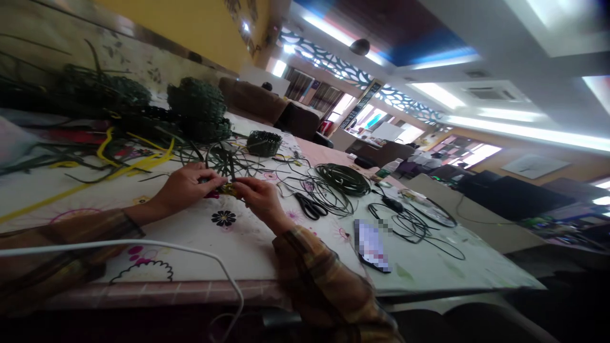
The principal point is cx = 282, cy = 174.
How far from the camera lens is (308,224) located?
39.6 centimetres

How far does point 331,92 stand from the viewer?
5009 millimetres

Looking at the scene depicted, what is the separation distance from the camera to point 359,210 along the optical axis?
1.824ft

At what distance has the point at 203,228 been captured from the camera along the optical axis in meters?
0.286

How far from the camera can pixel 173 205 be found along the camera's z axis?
226 mm

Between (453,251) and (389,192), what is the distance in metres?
0.401

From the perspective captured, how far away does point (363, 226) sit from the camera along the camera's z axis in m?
0.479

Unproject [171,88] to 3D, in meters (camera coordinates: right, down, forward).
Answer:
(-0.333, -0.342, 0.446)

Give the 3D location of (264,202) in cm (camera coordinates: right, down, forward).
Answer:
(-3.2, 6.6, 26.2)

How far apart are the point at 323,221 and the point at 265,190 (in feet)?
0.837

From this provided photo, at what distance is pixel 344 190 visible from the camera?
25.40 inches

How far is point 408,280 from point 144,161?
767mm

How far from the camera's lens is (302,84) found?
4.475 meters

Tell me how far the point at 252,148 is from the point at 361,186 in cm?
57.2

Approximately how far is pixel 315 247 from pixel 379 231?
0.356 metres

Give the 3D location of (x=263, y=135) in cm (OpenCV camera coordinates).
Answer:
(-8.7, -23.9, 69.0)

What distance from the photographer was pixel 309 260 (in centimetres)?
23.5

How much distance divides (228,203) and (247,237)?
11.7 cm
